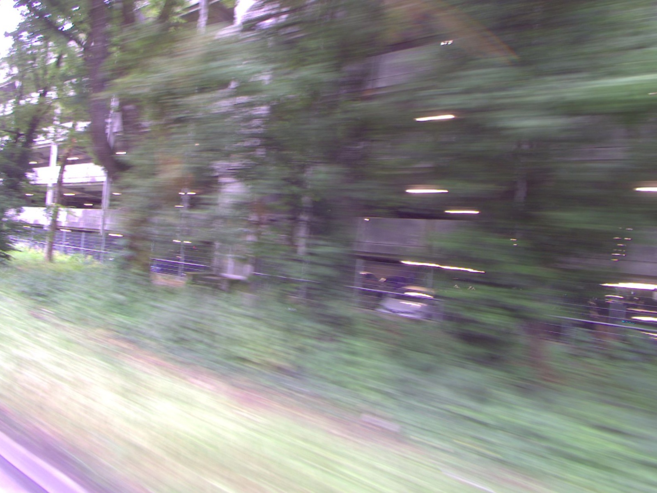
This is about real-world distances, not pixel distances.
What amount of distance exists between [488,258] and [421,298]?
9.62 meters

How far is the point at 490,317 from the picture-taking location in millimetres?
4196

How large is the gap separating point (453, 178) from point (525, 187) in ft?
2.79

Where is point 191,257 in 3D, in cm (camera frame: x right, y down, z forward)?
(-235, 19, 689)

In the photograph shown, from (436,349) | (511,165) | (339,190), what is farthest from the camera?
(436,349)

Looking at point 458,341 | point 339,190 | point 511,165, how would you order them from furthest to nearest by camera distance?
1. point 339,190
2. point 458,341
3. point 511,165

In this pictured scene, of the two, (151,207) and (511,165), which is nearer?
(511,165)

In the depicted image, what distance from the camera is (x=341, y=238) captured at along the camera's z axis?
530 cm

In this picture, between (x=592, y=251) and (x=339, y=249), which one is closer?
(x=592, y=251)

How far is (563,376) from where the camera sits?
7438 mm

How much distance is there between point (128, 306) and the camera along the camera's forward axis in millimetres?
6140

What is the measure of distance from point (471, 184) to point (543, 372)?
16.6 ft

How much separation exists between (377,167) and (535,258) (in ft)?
11.7

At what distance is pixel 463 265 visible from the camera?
173 inches

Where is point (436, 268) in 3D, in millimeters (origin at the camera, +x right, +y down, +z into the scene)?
(1332, 267, 5047)

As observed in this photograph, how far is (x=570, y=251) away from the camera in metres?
4.19

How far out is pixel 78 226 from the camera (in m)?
25.7

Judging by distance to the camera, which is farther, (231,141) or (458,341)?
(458,341)

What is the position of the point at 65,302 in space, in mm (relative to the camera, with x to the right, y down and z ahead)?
(-4210, 868, 6316)

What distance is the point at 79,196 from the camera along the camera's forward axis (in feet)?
116

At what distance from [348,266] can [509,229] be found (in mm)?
2020

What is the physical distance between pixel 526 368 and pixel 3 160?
1769 cm

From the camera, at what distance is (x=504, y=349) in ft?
14.9
